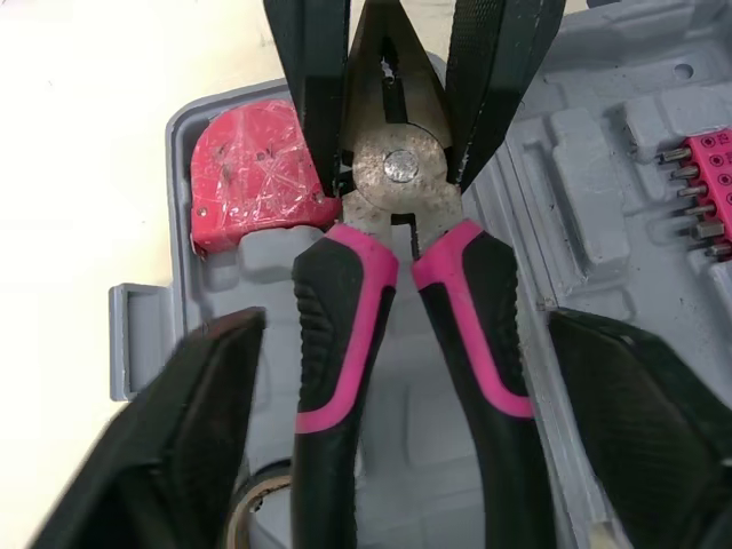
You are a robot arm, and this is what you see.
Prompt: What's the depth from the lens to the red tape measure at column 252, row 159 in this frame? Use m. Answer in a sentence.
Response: The red tape measure at column 252, row 159 lies at roughly 0.176 m from the camera.

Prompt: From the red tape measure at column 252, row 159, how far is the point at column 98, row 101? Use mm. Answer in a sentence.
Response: A straight line from the red tape measure at column 252, row 159 to the point at column 98, row 101 would be 105 mm long.

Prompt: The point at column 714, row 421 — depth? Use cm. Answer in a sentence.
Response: The point at column 714, row 421 appears at a camera distance of 6.0 cm.

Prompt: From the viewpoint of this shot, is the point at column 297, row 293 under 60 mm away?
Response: no

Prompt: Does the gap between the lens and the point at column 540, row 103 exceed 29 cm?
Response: no

